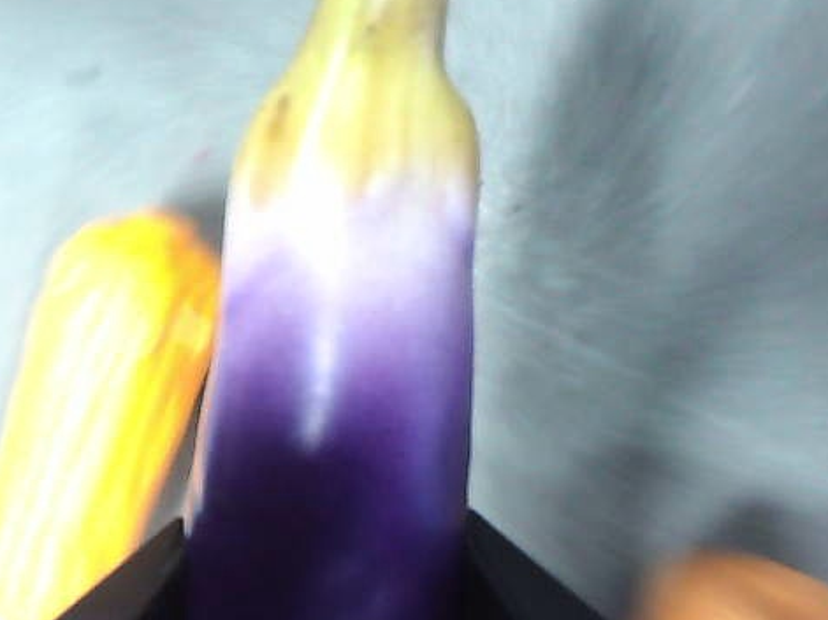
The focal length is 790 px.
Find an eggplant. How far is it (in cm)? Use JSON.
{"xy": [333, 461], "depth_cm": 8.6}
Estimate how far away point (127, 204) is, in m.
0.230
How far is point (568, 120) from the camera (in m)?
0.195
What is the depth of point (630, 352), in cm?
19.8
